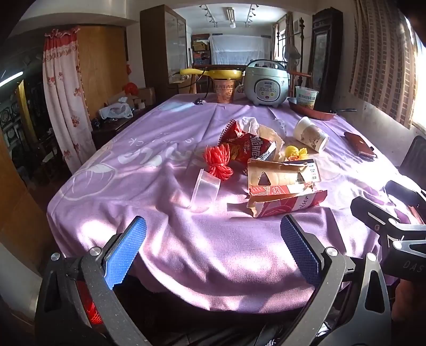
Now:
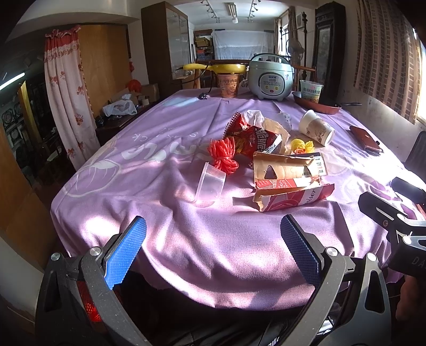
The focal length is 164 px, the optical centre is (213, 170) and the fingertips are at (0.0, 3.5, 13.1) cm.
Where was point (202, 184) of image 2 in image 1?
[197, 190]
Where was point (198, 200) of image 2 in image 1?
[193, 206]
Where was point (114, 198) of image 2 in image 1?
[111, 202]
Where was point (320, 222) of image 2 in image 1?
[312, 228]
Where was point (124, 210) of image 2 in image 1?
[120, 215]
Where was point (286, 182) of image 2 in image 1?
[280, 188]
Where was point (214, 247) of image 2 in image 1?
[209, 252]
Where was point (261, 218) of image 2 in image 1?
[255, 223]
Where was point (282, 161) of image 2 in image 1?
[276, 167]
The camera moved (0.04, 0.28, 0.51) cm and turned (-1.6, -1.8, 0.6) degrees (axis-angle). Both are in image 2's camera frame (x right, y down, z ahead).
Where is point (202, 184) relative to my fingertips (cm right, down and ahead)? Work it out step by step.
Same point in image 1: (197, 190)
Lens distortion: small
Corrected for the turn = (197, 190) rotated by (1.6, 1.8, -0.6) degrees = (202, 185)
Parallax in y = 185 − 184 = 1 px, too small to triangulate
Depth ≈ 20.3 cm
Right of the camera = (x − centre x) × depth / focal length = (202 − 213) × 20.3 / 164 = -1.4 cm
Down from the camera = (y − centre y) × depth / focal length = (184 − 170) × 20.3 / 164 = 1.7 cm
Offset = (right, down, depth) − fingertips = (-1.4, 1.7, 20.3) − (0.0, 3.5, 13.1) = (-1.4, -1.8, 7.2) cm
Between the fingers? no
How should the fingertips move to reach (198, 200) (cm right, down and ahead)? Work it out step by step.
Same point in image 1: (193, 206)
Lens distortion: small
Corrected for the turn = (193, 206) rotated by (1.6, 1.8, -0.6) degrees = (199, 201)
Parallax in x = 199 − 198 = 1 px, too small to triangulate
Depth ≈ 22.5 cm
Right of the camera ≈ -2.1 cm
Down from the camera ≈ 4.3 cm
Offset = (right, down, depth) − fingertips = (-2.1, 4.3, 22.5) − (0.0, 3.5, 13.1) = (-2.1, 0.8, 9.4) cm
Between the fingers? no
